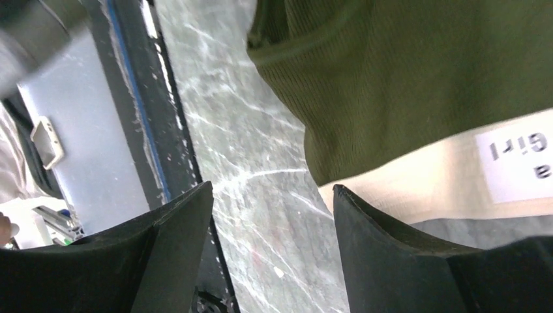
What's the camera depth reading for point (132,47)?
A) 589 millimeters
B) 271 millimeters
B)
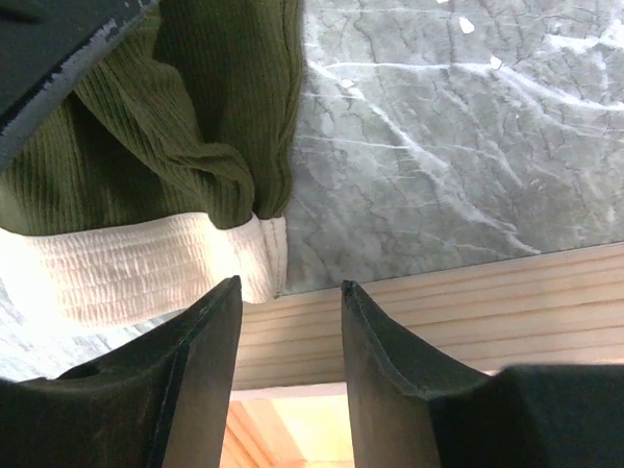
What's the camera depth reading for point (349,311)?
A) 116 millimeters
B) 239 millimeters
A)
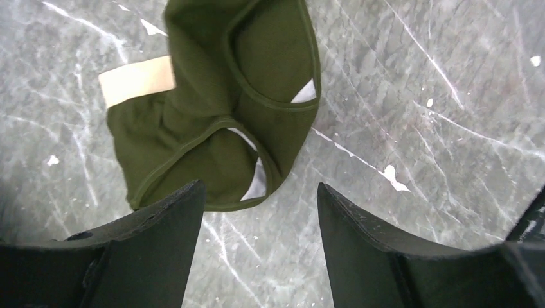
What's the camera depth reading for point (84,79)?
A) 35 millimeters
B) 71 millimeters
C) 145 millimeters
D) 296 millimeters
D)
